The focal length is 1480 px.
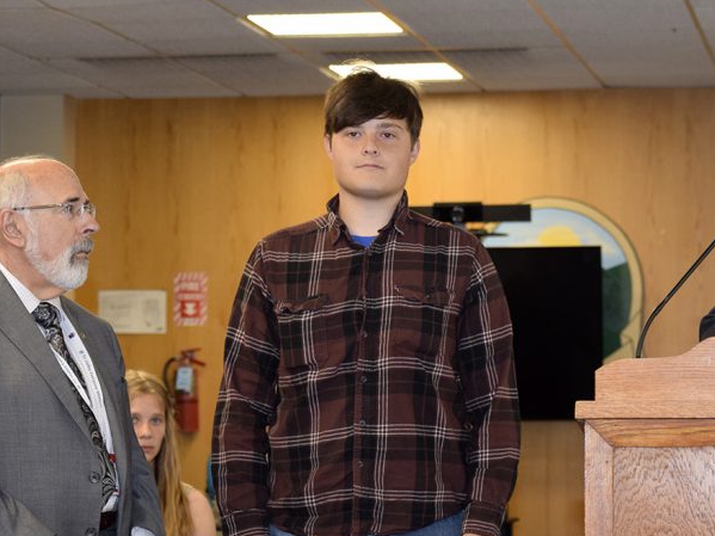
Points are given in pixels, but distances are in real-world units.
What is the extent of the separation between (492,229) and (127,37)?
232 cm

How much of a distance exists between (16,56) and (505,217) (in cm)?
266

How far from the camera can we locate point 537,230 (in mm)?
8229

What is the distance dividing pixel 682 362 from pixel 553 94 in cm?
676

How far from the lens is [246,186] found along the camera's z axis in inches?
345

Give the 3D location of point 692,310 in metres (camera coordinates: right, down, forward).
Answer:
(1.85, 0.24, 8.08)

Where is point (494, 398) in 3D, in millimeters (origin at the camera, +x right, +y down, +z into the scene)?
(239, 227, 2569)

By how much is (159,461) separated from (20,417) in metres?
1.46

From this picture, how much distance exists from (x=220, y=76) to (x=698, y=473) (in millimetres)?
6615

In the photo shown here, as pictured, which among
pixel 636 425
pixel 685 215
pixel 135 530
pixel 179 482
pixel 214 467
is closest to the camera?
pixel 636 425

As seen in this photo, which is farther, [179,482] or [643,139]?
[643,139]

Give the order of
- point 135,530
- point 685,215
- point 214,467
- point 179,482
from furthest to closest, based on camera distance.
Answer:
point 685,215 > point 179,482 > point 135,530 > point 214,467

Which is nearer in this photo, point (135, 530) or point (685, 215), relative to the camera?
point (135, 530)

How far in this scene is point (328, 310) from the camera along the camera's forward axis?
255cm

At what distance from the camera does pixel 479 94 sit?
845cm

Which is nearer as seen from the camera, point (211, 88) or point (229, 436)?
point (229, 436)

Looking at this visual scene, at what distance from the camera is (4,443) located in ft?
8.98

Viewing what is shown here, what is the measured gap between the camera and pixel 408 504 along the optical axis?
2.45 m

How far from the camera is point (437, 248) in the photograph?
262 centimetres

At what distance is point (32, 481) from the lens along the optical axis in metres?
2.74

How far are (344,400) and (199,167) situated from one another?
6.44 metres

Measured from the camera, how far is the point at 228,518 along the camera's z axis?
2.52 metres

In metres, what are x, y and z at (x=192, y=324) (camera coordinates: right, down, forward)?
(-0.96, 0.33, 8.69)
